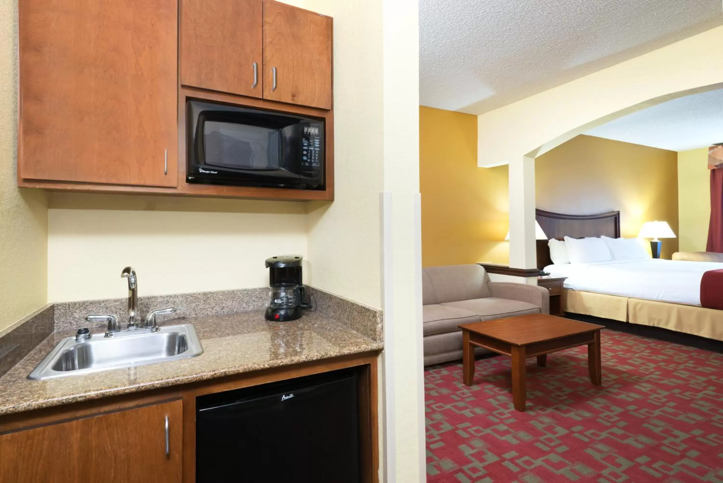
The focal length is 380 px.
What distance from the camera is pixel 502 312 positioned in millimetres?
3674

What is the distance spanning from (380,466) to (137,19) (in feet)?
6.22

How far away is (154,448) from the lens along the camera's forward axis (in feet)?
3.63

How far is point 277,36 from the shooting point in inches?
65.2

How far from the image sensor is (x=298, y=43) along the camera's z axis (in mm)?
1695

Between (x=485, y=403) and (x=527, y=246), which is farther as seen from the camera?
(x=527, y=246)

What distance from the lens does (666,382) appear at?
2.97 meters

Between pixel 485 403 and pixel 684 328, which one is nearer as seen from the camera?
pixel 485 403

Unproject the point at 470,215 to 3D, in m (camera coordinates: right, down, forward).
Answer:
(1.41, -0.34, 4.98)

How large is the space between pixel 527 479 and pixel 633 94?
3372mm

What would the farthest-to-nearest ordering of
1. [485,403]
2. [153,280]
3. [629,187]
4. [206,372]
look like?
[629,187] → [485,403] → [153,280] → [206,372]

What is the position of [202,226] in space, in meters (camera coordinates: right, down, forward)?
(-0.79, -0.07, 1.90)

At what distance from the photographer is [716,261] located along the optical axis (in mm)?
5602

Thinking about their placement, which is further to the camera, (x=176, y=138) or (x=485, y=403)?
(x=485, y=403)

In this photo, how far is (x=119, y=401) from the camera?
1076 millimetres

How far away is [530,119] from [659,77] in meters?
1.26

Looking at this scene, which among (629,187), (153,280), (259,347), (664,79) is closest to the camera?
(259,347)

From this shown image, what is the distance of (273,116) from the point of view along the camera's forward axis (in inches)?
65.9

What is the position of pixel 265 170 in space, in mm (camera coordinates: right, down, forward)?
(-415, -307, 1664)

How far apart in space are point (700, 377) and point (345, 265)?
325 centimetres

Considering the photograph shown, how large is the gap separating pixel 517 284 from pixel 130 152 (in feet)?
12.7

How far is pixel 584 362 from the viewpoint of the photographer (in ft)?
11.3

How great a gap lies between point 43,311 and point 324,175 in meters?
1.24
